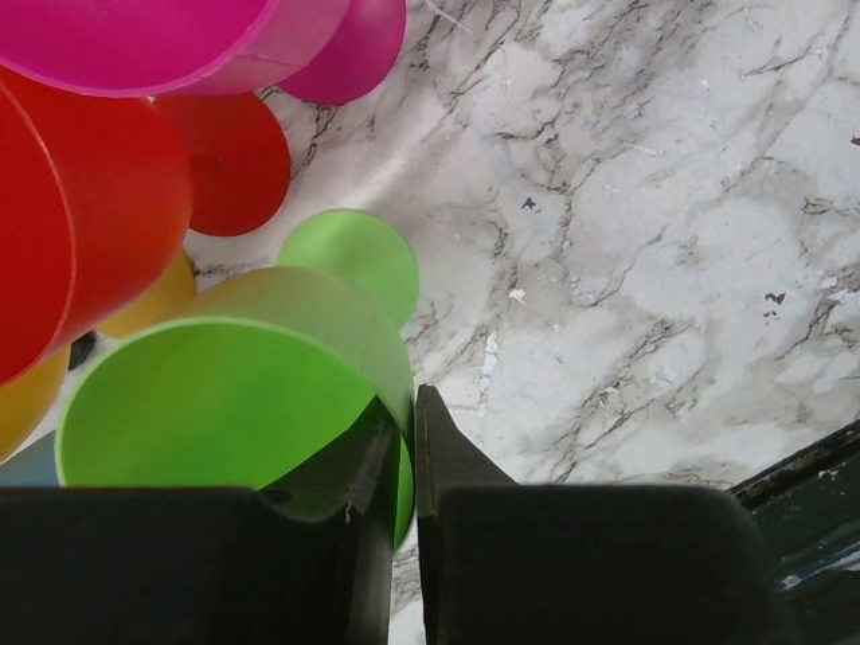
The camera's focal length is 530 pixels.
### If objects were handed over in order from the top of the image to the bottom, which of the red cup near [97, 195] or the magenta cup near [105, 47] would be handed over last?
The red cup

### After a quarter turn clockwise of the image, which of the magenta cup near [105, 47] or the red cup near [97, 195] lies closer to the right edge?
The magenta cup

